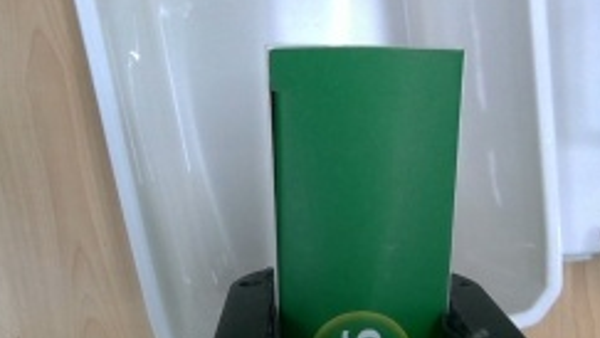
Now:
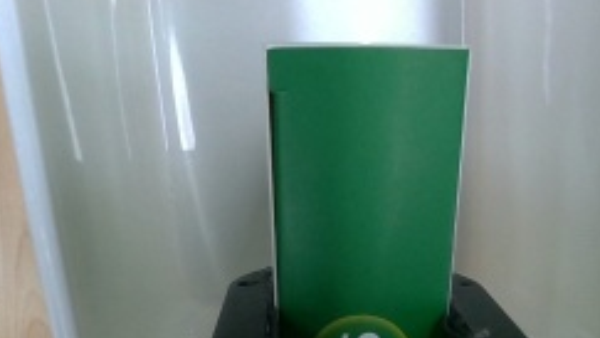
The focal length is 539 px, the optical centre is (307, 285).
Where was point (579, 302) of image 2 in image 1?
[510, 256]
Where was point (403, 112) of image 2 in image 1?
moved
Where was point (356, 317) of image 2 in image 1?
moved
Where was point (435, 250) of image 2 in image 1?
on the gripper
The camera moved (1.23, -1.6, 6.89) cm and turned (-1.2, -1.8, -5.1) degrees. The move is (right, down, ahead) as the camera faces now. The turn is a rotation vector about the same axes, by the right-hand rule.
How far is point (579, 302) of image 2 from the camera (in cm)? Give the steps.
Match in image 1: (510, 256)
Lens distortion: small
Corrected for the turn = (510, 256) rotated by (1.2, 1.8, 5.1) degrees = (532, 263)
Shift in x = 532 − 579 = -47 px
Pixels from centre = 532 − 307 = 225 px
Depth = (focal length × move right − pixels from centre × move ahead) ÷ shift = (539 × 1.23 − 225 × 6.89) ÷ (-47) = (662.97 − 1550.25) ÷ (-47) = -887.28 ÷ (-47) = 18.9 cm
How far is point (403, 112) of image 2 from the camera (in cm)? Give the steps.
Match in image 1: it moved, so can't triangulate
Depth by eye ≈ 8.0 cm
